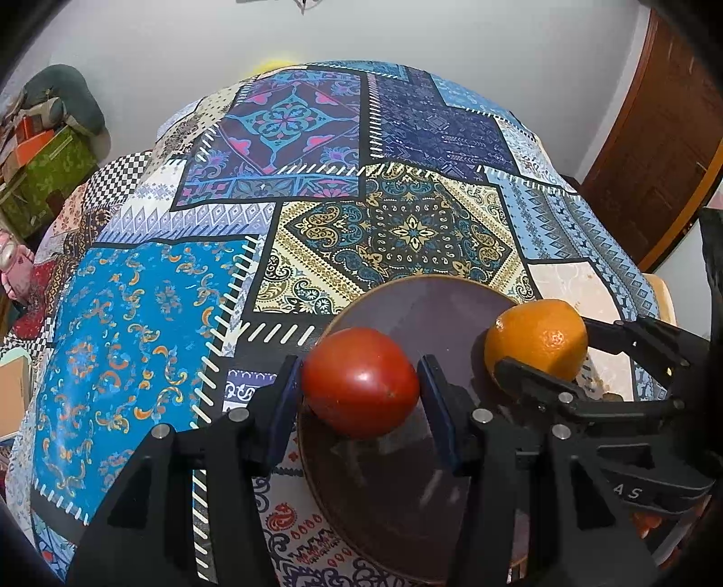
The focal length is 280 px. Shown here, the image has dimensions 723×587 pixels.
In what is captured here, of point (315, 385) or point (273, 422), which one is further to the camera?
point (315, 385)

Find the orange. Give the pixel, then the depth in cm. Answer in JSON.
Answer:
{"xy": [535, 343], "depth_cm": 12.8}

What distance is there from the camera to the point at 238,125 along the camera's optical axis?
0.274 m

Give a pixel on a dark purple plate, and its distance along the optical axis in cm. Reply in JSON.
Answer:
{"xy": [406, 307], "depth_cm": 17.4}

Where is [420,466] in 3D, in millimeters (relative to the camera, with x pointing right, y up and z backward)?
(30, -91, -122)

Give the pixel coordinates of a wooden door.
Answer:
(655, 135)

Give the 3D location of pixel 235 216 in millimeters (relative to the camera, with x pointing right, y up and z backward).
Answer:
(-114, 67, -225)

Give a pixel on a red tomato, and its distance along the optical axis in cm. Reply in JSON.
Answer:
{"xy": [360, 381], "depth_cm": 9.9}

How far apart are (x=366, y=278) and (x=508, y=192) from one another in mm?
223

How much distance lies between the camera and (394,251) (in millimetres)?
218

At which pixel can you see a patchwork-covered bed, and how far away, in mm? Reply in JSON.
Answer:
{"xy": [384, 225], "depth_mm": 231}

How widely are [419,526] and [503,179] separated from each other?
0.355 m

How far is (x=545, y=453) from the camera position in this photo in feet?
0.187

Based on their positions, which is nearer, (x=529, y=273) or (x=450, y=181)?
(x=529, y=273)

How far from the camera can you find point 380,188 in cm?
25.3

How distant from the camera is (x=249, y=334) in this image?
157 mm

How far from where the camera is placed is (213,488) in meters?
0.045

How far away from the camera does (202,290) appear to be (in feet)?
0.584

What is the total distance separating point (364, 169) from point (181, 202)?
19.6 cm

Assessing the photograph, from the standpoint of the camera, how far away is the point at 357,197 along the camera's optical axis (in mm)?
243

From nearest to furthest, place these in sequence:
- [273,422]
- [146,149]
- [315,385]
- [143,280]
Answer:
[273,422], [315,385], [143,280], [146,149]

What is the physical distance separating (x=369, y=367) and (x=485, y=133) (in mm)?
391
